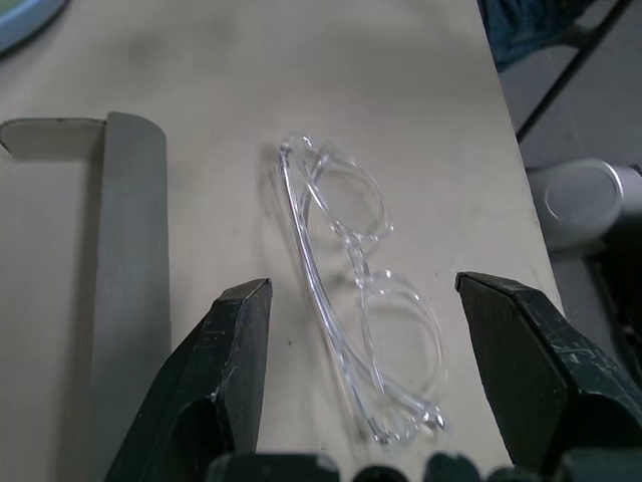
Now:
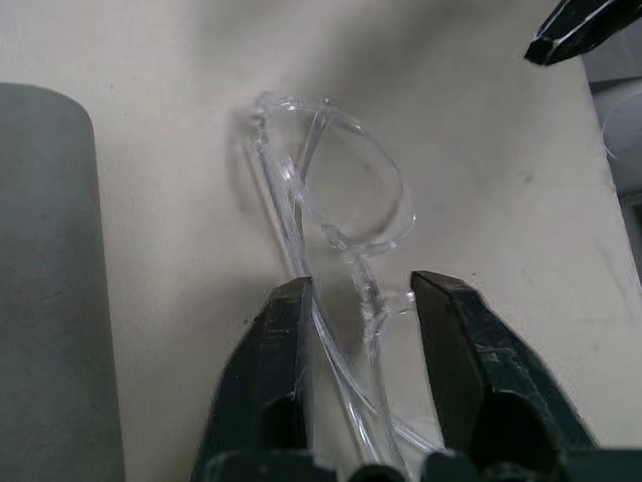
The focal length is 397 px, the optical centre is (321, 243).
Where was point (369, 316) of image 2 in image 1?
[355, 288]
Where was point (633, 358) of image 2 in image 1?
hidden
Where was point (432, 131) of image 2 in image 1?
[404, 165]
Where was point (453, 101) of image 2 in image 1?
[420, 146]
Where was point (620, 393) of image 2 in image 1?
hidden
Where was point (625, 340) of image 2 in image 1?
hidden
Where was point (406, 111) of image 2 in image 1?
[386, 150]
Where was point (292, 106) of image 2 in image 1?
[303, 141]
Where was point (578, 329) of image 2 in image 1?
hidden
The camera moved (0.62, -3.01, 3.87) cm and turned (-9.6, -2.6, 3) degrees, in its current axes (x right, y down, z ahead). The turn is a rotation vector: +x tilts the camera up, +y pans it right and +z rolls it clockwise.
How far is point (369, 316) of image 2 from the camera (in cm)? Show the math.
Match in image 1: (355, 288)
Lens distortion: small
Corrected for the turn = (355, 288) rotated by (9.6, 2.6, -3) degrees = (374, 219)
Disparity in y = 219 − 316 = -97 px
Pixels from centre = 219 − 243 = -24 px
Depth = (focal length × move down − pixels from centre × move ahead) ÷ disparity = (397 × (-3.01) − (-24) × 3.87) ÷ (-97) = (-1194.97 − (-92.88)) ÷ (-97) = -1102.09 ÷ (-97) = 11.4 cm
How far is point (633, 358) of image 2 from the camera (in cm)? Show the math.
Match in image 1: hidden, so can't triangulate
Depth ≈ 12.1 cm
